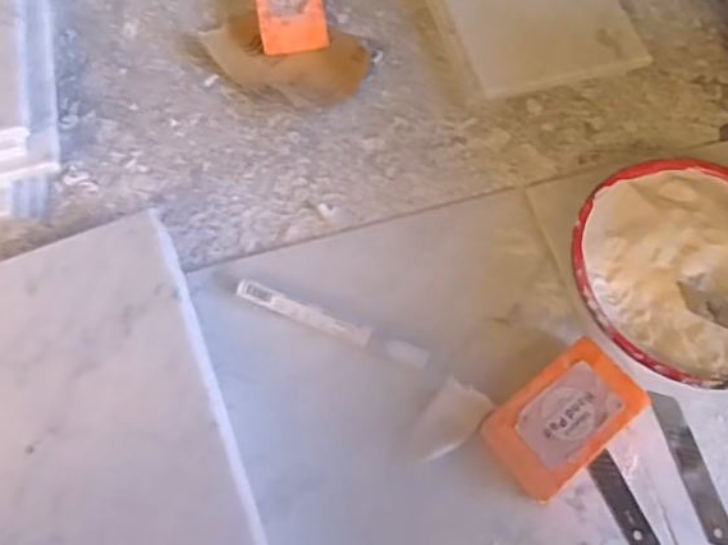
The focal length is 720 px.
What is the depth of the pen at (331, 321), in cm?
49.5
